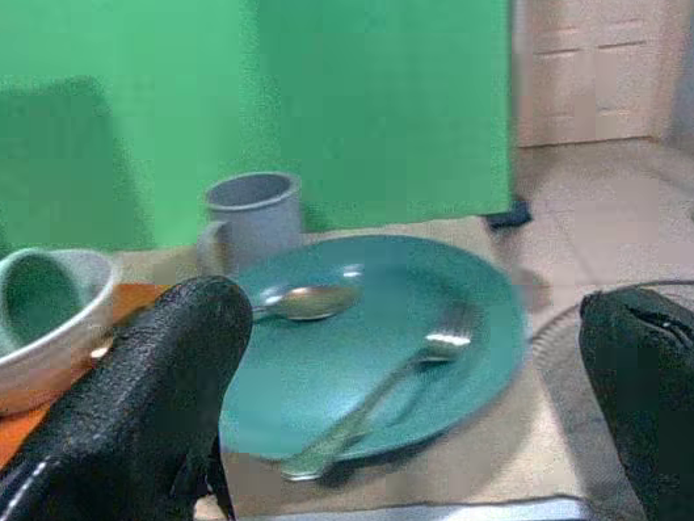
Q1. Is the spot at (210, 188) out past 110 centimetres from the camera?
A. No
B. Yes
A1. A

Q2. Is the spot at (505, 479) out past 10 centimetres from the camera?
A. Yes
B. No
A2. A

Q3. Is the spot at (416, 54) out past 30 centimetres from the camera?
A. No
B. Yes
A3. B

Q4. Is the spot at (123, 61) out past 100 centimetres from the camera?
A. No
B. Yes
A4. A

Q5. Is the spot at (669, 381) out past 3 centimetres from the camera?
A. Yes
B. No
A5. A

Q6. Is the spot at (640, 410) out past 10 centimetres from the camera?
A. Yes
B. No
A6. B

